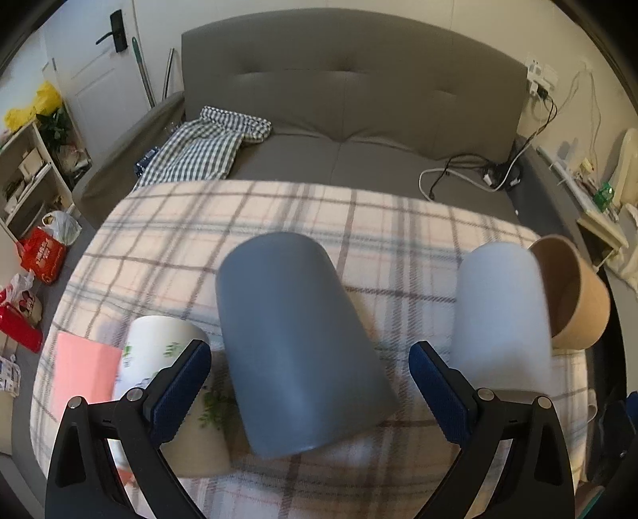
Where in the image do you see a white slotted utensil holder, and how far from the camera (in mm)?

Can't see any white slotted utensil holder.

Depth of the pale white cup located at (503, 315) from the viewer in mm? Leave out the unit.

98

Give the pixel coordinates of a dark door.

Not in view.

Locate a checked cloth and estimate the distance from the camera (mm).

(199, 148), 562mm

Is there a white leaf-print cup in this image?

Yep.

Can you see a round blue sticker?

Nope.

Looking at this photo, would you say the point at (330, 269) is nearer to the camera than the point at (325, 361)?

Nope.

